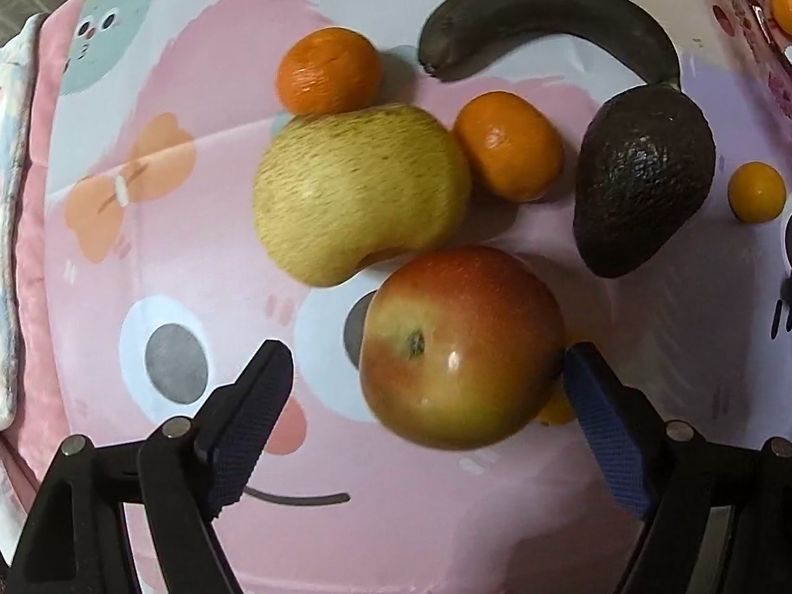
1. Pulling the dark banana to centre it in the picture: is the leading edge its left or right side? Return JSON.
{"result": "left"}
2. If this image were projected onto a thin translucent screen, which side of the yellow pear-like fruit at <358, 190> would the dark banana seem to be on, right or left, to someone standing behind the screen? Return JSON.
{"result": "left"}
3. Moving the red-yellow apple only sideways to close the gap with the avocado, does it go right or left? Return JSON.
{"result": "right"}
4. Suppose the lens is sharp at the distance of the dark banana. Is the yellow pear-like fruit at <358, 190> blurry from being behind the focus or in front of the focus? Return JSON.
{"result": "in front of the focus"}
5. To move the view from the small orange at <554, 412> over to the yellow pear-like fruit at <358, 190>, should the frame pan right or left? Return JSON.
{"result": "left"}
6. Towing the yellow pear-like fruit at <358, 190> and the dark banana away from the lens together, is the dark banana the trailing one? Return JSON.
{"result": "no"}
